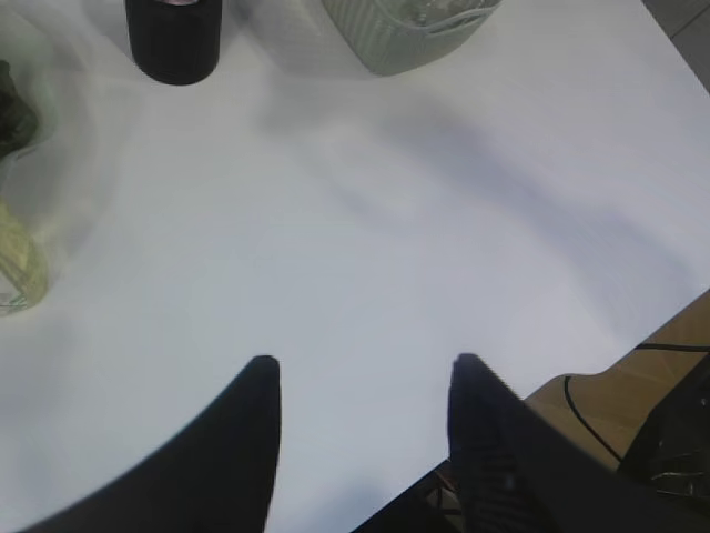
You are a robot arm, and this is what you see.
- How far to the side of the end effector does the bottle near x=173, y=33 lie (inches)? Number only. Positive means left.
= +6.1
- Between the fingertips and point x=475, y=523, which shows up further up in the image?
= the fingertips
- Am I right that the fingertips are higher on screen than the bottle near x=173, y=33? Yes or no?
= no
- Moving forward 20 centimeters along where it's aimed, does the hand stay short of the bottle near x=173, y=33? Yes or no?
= yes
